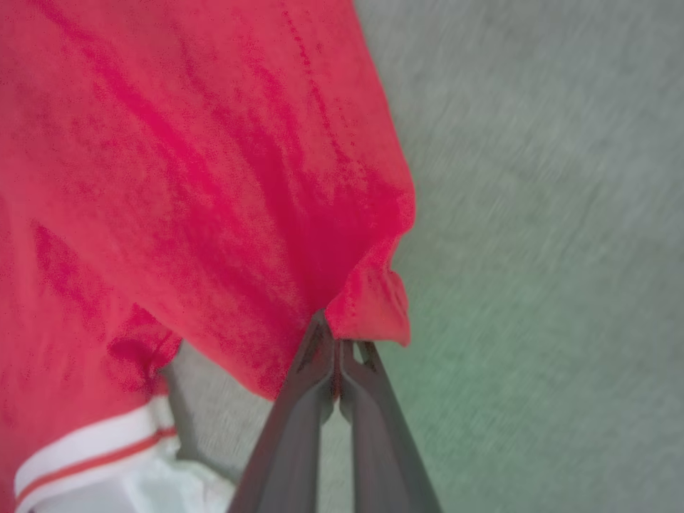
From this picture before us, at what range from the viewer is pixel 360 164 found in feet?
0.40

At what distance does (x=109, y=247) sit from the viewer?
124 mm

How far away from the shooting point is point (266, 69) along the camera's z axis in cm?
12.1

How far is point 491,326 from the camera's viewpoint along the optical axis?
0.12 m

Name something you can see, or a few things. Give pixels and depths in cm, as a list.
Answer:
- garment (162, 177): 12.5 cm

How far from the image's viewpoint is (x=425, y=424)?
0.423 ft

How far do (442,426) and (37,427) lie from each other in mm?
164

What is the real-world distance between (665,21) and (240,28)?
0.449 ft

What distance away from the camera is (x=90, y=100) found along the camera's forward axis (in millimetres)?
124

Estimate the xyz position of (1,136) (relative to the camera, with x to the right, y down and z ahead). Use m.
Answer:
(-0.122, -0.043, 0.123)

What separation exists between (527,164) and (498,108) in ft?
0.07

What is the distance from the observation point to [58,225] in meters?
0.12

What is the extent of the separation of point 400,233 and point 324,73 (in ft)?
0.19

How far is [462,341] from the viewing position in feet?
0.41

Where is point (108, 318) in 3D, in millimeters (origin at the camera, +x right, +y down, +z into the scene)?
(-89, 23, 130)
